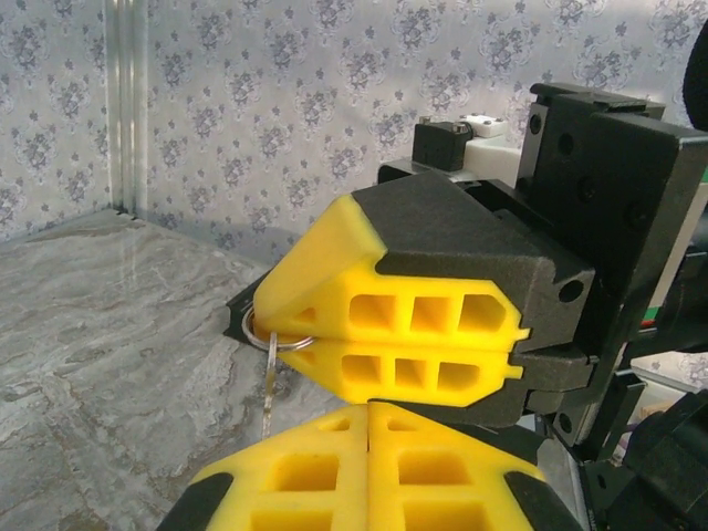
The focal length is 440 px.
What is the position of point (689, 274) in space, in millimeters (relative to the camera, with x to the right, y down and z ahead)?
(78, 2, 102)

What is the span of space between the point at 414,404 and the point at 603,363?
1.84 inches

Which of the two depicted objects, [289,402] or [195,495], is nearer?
[195,495]

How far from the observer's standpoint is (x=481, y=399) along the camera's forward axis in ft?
0.358

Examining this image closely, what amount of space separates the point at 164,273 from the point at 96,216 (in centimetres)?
20.0

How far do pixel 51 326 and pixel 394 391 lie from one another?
463 millimetres

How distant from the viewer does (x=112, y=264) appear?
0.560 meters

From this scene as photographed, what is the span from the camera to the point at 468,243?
94 millimetres

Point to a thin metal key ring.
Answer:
(257, 332)

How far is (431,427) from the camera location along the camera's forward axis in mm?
78

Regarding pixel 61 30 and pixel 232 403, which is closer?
pixel 232 403

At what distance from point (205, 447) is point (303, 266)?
1.042 ft

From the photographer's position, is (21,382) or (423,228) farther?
(21,382)

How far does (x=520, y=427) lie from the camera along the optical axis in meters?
0.407

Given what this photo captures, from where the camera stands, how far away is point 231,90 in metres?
0.644

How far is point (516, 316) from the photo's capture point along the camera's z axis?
95mm

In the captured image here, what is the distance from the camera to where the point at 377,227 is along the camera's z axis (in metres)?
0.101

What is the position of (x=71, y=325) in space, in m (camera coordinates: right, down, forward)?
(-0.300, 0.062, 0.448)
